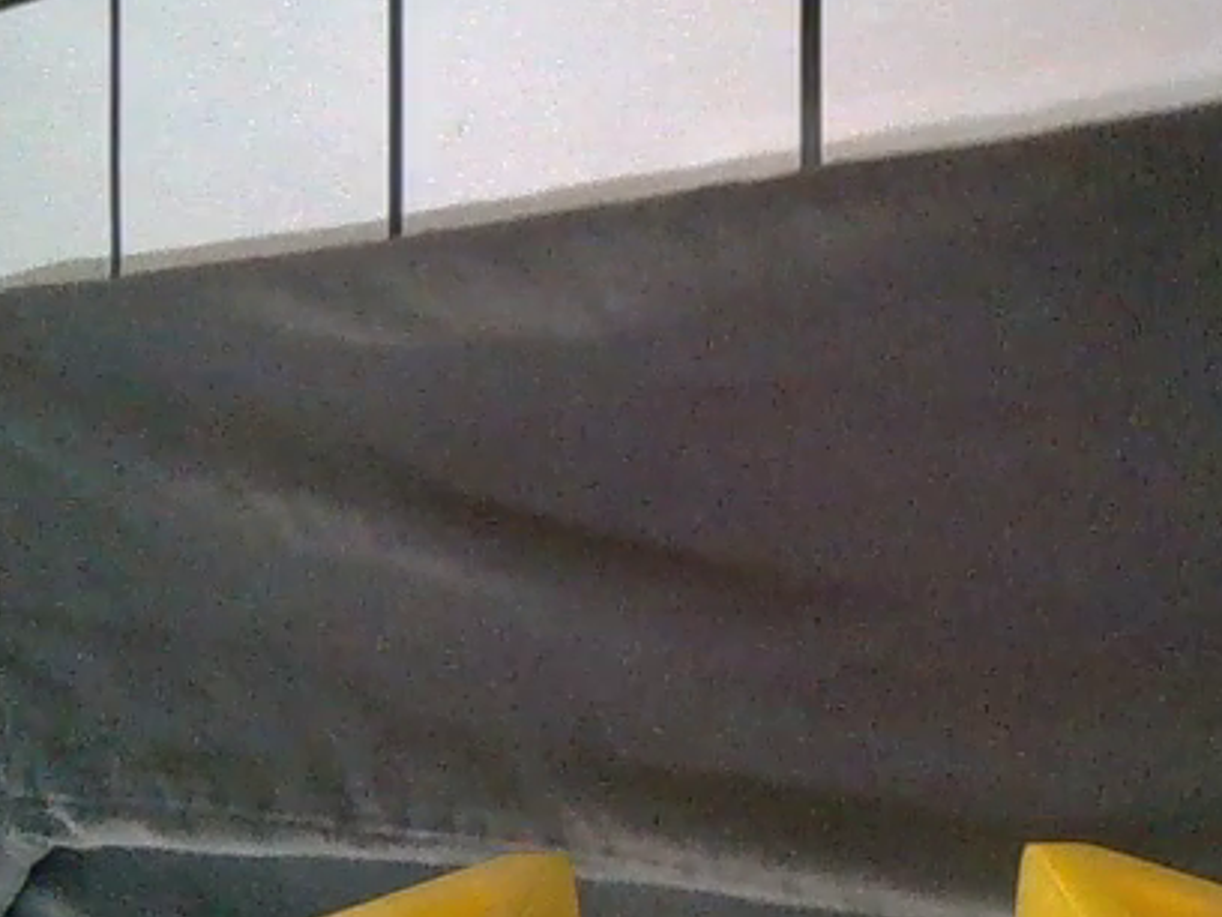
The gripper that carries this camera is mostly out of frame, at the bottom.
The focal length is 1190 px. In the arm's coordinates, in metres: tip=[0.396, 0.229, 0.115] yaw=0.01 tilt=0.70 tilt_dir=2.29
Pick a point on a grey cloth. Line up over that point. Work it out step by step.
Grey cloth: pixel (1214, 489)
Spot straight below the gripper: (1112, 722)
Error right in the image ≈ 0.016 m
Error up in the image ≈ 0.035 m
Image right, in the arm's axes = (cos(yaw), sin(yaw)) = (cos(0.01), sin(0.01)) = (1.000, 0.010)
Image up, in the arm's axes = (-sin(yaw), cos(yaw)) = (-0.010, 1.000)
Move = error right × image right + error up × image up = 0.016 × (1.000, 0.010) + 0.035 × (-0.010, 1.000) = (0.016, 0.035) m
Target = tip + move = (0.396, 0.229) + (0.016, 0.035) = (0.412, 0.264) m
Distance to move = √(0.016² + 0.035²) = 0.038 m
Lined up already (within 0.02 m)? 0.038 ≥ 0.02, so no
